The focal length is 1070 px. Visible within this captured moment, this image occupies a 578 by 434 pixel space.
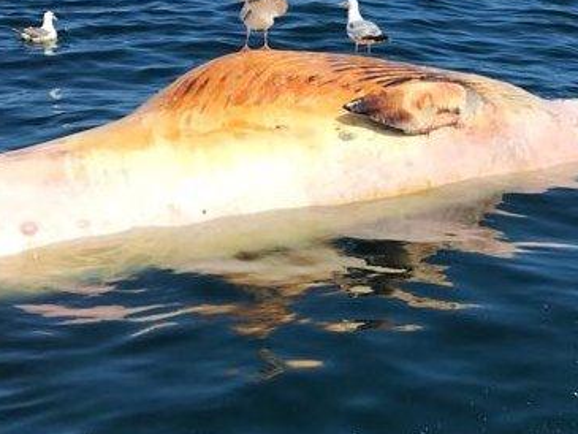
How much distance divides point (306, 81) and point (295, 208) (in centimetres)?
91

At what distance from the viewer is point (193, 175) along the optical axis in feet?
24.4

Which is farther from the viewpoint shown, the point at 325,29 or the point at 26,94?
the point at 325,29

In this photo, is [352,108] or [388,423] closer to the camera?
[388,423]

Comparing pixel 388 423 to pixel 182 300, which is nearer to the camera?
pixel 388 423

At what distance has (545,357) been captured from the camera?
590cm

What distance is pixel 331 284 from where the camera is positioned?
22.3 ft

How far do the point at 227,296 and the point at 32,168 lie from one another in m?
1.64

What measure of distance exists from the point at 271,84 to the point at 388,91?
32.7 inches

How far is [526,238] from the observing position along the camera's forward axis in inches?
304

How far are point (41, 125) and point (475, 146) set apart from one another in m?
4.74

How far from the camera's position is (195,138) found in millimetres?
7496

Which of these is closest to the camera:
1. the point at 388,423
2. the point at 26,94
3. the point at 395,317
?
the point at 388,423

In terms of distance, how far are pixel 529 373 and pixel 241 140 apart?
2.85 meters

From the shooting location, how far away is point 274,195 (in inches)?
299

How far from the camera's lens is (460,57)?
15012 mm

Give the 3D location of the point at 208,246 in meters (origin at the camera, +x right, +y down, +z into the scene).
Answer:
(-0.54, 0.20, 7.28)

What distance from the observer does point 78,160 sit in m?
7.32

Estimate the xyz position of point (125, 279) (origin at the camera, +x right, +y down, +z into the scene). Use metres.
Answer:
(-1.05, 0.41, 6.98)

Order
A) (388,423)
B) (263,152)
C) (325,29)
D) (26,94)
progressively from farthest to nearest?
(325,29)
(26,94)
(263,152)
(388,423)

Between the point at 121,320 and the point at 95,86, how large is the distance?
6.98 meters

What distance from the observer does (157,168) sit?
7.40 meters

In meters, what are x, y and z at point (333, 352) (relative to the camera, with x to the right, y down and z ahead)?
(0.25, 0.76, 5.93)
